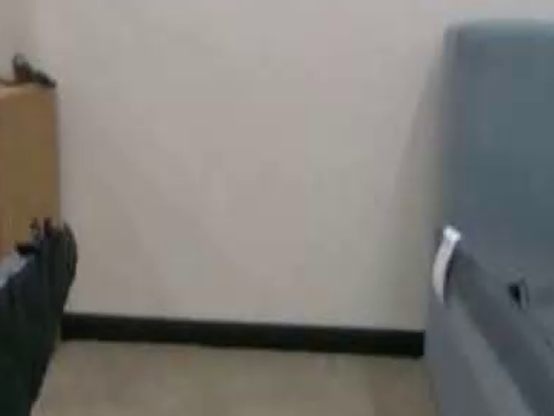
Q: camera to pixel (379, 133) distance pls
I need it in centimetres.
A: around 154.2 cm
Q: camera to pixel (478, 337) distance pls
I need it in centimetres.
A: around 99.4 cm
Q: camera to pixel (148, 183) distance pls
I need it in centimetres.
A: around 156.5 cm
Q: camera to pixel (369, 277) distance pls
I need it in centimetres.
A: around 158.4 cm
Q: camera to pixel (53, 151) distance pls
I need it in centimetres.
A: around 151.7 cm
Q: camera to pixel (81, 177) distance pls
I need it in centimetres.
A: around 156.7 cm
